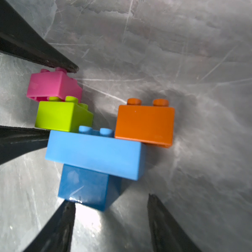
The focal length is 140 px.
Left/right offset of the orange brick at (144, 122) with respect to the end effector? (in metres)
right: 0.020 metres
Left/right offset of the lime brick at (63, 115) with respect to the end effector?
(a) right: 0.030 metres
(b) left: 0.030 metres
(b)
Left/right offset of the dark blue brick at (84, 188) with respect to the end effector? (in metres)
left: 0.014 metres
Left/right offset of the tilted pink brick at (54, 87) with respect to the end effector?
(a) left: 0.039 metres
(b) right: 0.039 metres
(a)
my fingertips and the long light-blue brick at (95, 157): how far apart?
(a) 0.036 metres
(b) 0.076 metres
(a)
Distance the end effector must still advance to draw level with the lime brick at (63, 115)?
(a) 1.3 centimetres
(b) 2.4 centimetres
(b)
